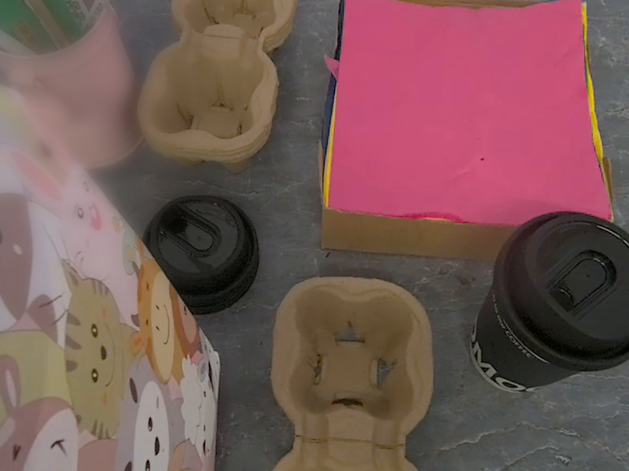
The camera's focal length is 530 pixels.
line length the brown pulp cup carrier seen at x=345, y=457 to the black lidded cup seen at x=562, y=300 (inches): 6.0
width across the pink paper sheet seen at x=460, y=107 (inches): 7.8
